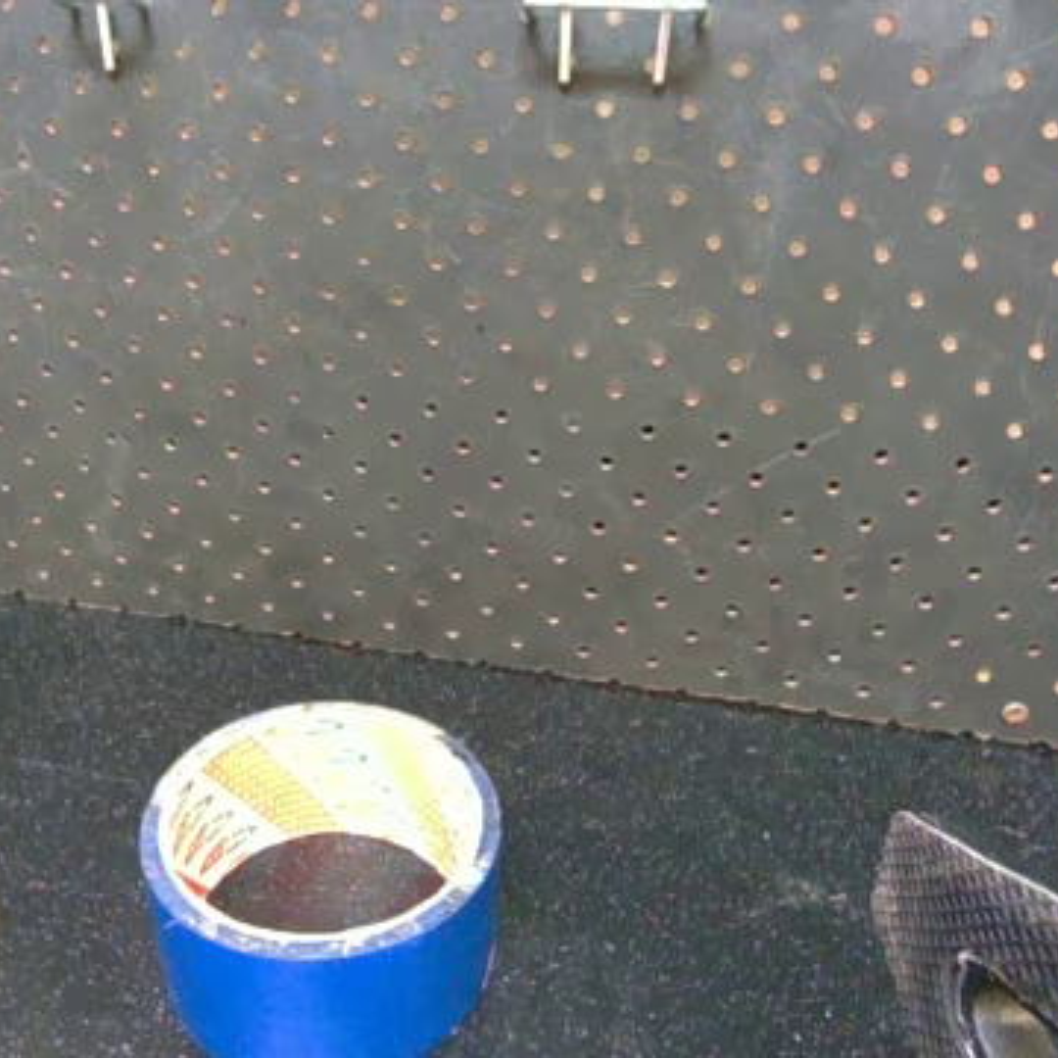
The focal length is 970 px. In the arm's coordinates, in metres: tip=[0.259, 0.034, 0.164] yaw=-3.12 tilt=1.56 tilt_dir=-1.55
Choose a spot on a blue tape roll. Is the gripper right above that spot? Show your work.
Blue tape roll: pixel (324, 877)
Going straight down, the gripper lands: below the picture
Error right in the picture ≈ -0.032 m
Error up in the picture ≈ 0.133 m
Picture right, in the arm's axes = (cos(yaw), sin(yaw)) = (cos(-3.12), sin(-3.12)) = (-1.000, -0.022)
Picture up, in the arm's axes = (-sin(yaw), cos(yaw)) = (0.022, -1.000)
Move = error right × picture right + error up × picture up = -0.032 × (-1.000, -0.022) + 0.133 × (0.022, -1.000) = (0.035, -0.132) m
Target = tip + move = (0.259, 0.034) + (0.035, -0.132) = (0.294, -0.098) m
Length of the move = √(0.035² + (-0.132)²) = 0.137 m
Lined up (within 0.02 m)? 0.137 ≥ 0.02, so no
